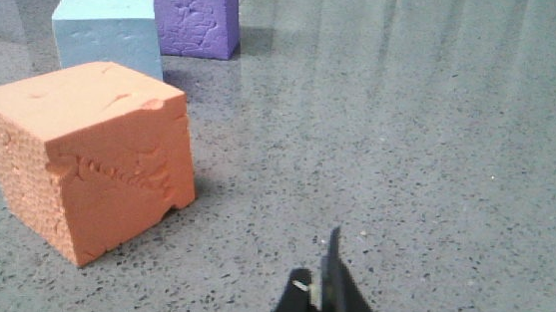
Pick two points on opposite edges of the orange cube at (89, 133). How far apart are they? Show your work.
Physical span ≈ 8.6 cm
Endpoints: (73, 67), (116, 245)
Apparent span = √((116 - 73)² + (245 - 67)²) = 183 px
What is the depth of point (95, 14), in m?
0.31
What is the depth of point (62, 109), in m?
0.20
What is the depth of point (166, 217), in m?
0.24
